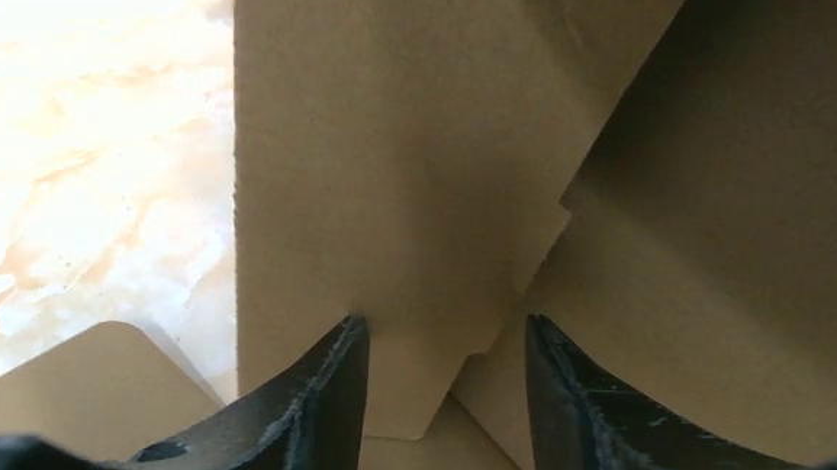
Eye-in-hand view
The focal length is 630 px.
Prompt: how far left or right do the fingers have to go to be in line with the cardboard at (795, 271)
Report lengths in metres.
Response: 0.068 to the right

